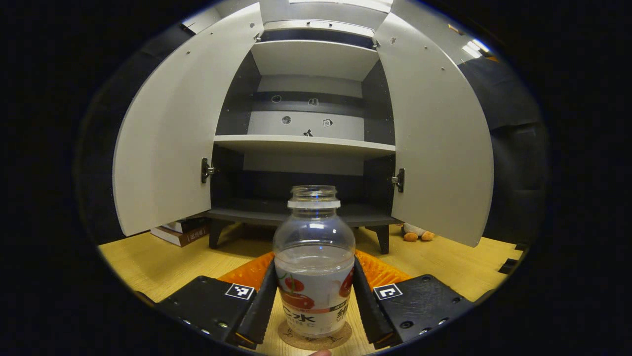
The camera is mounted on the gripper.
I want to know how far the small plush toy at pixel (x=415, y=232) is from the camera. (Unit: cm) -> 45.9 centimeters
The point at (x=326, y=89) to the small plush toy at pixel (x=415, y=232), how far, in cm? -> 72.3 centimeters
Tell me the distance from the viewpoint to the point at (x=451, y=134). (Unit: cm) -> 18.3 centimeters
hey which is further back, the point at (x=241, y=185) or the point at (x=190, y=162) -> The point at (x=241, y=185)
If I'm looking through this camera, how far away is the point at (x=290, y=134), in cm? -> 58.3 centimeters
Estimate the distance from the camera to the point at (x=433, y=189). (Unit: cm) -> 23.8 centimeters
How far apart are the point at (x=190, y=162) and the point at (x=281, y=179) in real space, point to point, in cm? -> 36.4 centimeters
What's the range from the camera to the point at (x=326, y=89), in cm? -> 57.9 centimeters
